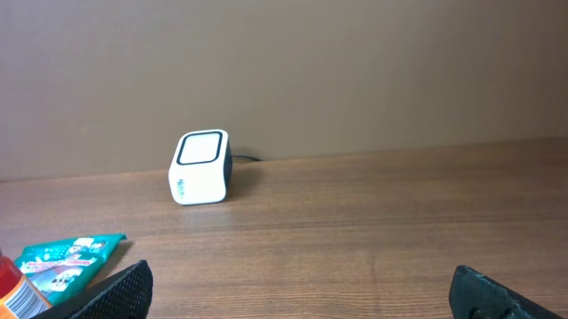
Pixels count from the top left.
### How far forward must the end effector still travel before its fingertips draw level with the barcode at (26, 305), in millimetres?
Around 79mm forward.

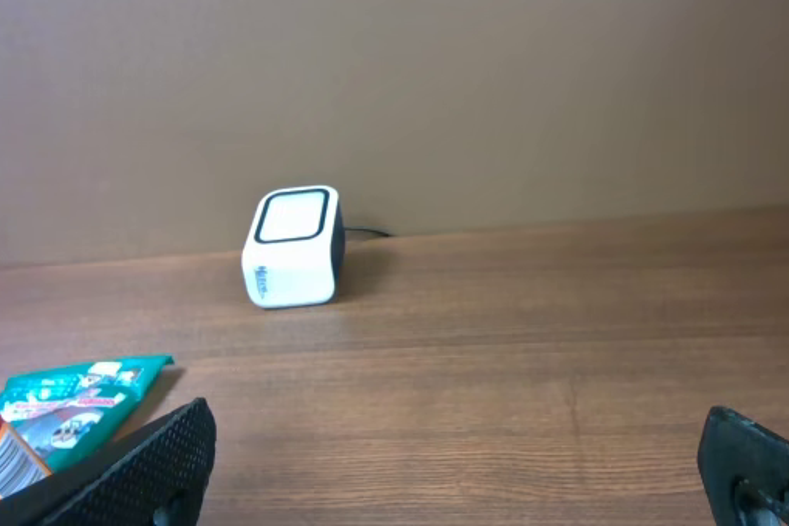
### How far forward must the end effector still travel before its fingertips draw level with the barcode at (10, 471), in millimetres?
Around 79mm forward.

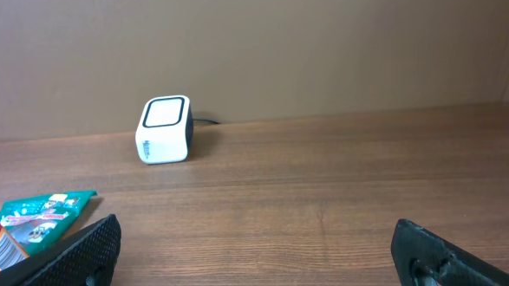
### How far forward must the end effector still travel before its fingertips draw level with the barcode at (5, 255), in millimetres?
Around 79mm forward.

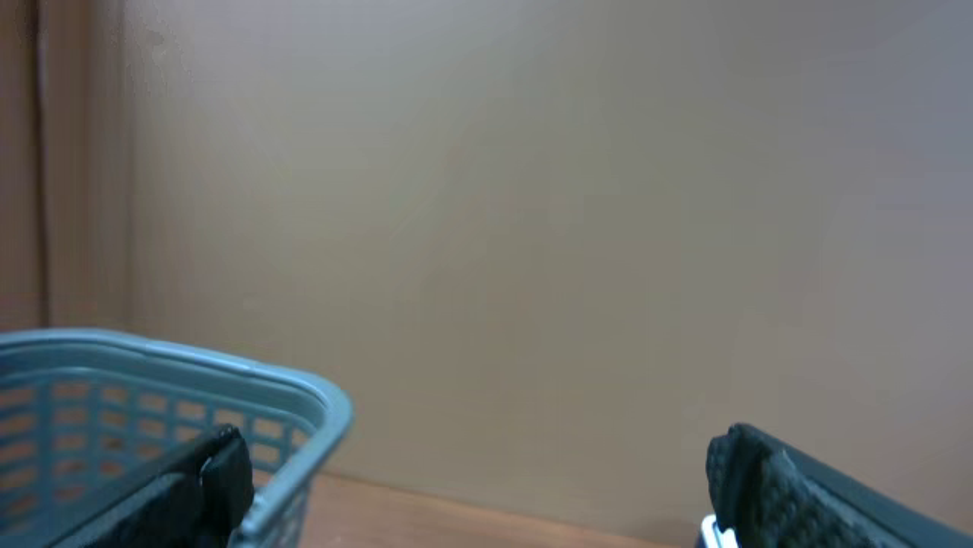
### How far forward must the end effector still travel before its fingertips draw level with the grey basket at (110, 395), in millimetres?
Around 249mm forward.

